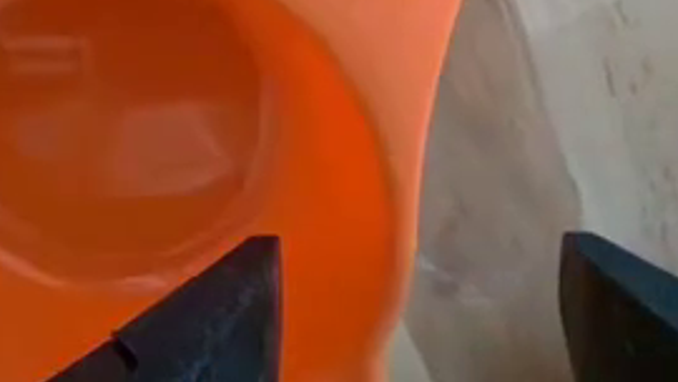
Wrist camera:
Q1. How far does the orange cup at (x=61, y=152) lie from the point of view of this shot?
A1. 142 millimeters

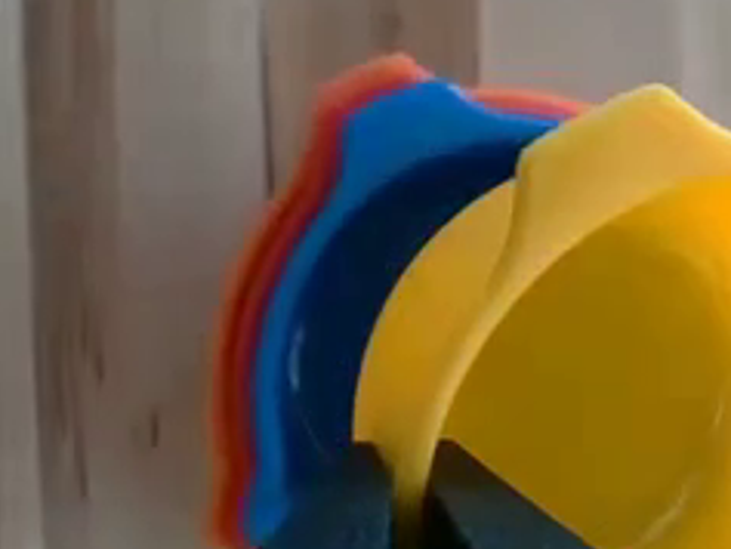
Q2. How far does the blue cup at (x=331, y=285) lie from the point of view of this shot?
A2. 133 millimeters

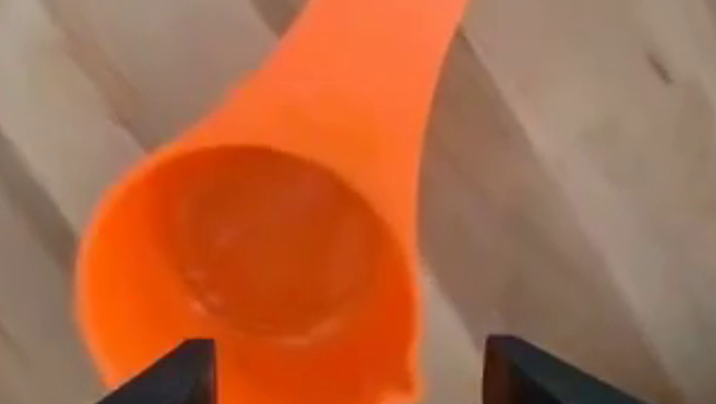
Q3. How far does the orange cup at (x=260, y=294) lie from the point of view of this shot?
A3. 222 millimeters

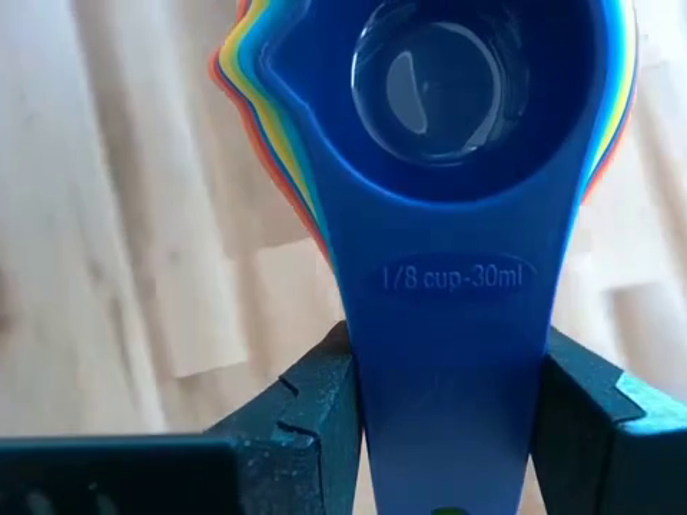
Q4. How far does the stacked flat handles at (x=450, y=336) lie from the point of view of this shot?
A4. 85 millimeters

